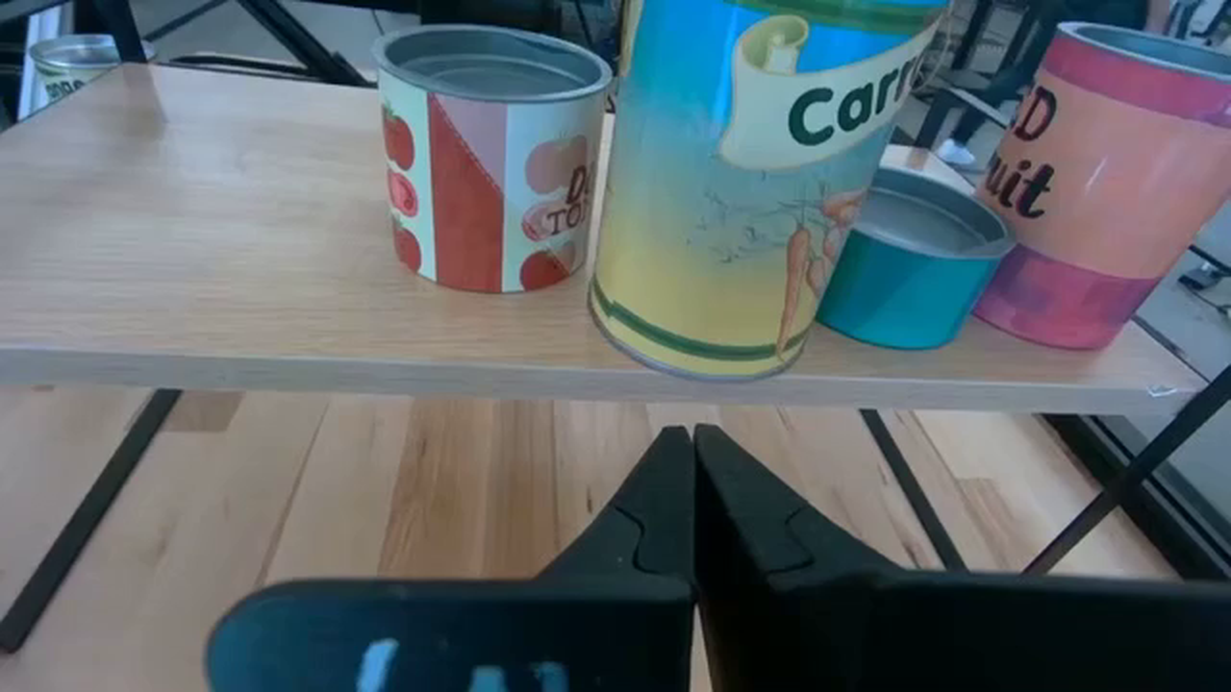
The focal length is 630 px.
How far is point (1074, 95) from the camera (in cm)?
17.7
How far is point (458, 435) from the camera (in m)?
0.332
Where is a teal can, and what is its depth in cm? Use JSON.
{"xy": [924, 260], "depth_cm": 17.2}
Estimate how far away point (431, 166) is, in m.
0.155
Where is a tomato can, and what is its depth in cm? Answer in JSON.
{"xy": [489, 158], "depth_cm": 15.2}
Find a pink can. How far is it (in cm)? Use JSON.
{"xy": [1105, 183], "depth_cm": 17.6}
